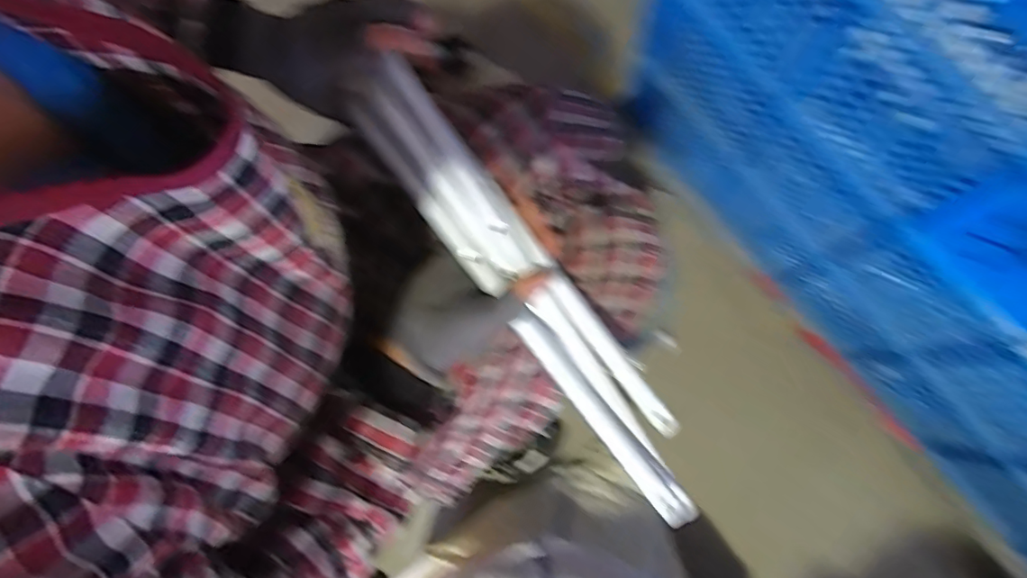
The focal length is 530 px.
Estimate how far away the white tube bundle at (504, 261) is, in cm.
39.9
